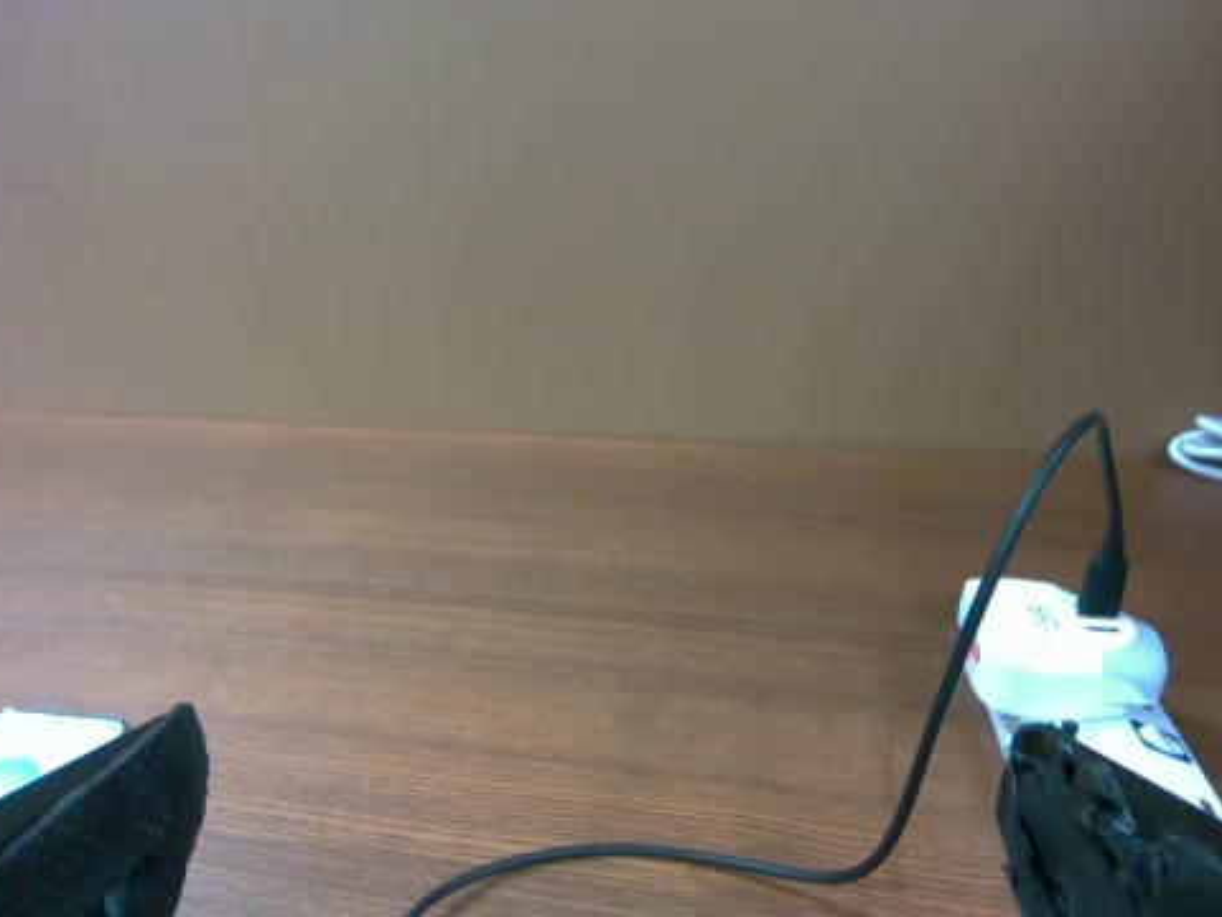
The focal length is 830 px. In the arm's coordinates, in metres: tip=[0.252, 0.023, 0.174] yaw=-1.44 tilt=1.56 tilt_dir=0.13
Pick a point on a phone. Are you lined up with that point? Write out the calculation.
Phone: pixel (21, 742)
Spot straight below the gripper: below the image
Gap right in the image ≈ -0.256 m
Gap up in the image ≈ 0.197 m
Image right, in the arm's axes = (cos(yaw), sin(yaw)) = (cos(-1.44), sin(-1.44)) = (0.130, -0.991)
Image up, in the arm's axes = (-sin(yaw), cos(yaw)) = (0.991, 0.130)
Move = gap right × image right + gap up × image up = -0.256 × (0.130, -0.991) + 0.197 × (0.991, 0.130) = (0.162, 0.279) m
Target = tip + move = (0.252, 0.023) + (0.162, 0.279) = (0.414, 0.302) m
Distance to move = √(0.162² + 0.279²) = 0.323 m
Lined up (within 0.02 m)? 0.323 ≥ 0.02, so no
